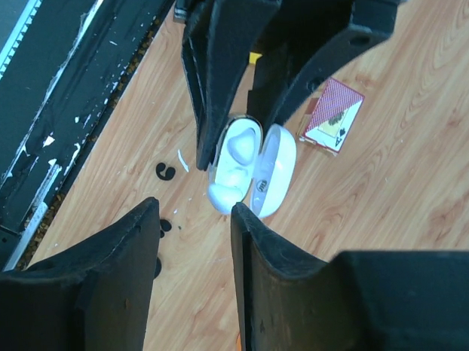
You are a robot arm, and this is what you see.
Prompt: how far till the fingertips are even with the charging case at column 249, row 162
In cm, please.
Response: roughly 3.3 cm

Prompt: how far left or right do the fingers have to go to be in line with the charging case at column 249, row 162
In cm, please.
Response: right by 2.8 cm

